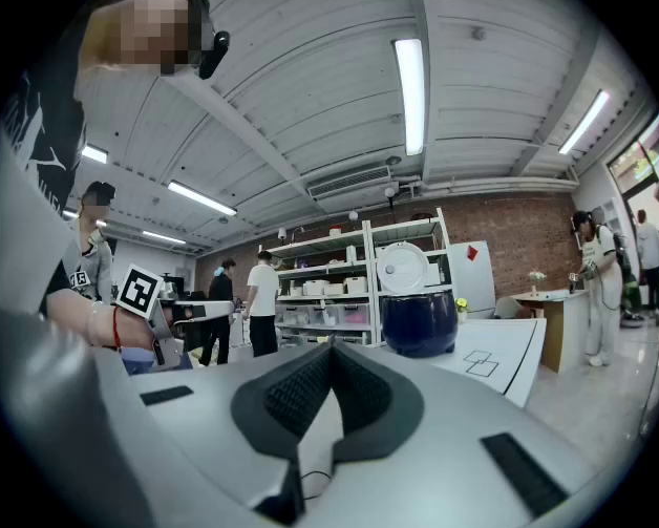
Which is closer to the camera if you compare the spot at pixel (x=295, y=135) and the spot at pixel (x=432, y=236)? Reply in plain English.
Going with the spot at pixel (x=295, y=135).
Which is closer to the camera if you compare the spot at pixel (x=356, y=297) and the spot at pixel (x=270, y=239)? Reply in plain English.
Going with the spot at pixel (x=356, y=297).
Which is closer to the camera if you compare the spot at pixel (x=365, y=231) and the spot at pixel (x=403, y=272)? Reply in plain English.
Going with the spot at pixel (x=403, y=272).
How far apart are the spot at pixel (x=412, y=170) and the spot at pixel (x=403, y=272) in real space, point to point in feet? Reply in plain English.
My estimate is 7.6 feet.
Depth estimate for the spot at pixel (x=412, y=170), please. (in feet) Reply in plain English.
Roughly 7.0 feet from the viewpoint.
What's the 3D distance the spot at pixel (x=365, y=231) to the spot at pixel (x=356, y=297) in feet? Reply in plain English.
Roughly 3.0 feet in a straight line.
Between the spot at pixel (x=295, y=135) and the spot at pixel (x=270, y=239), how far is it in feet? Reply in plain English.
That's roughly 8.1 feet.
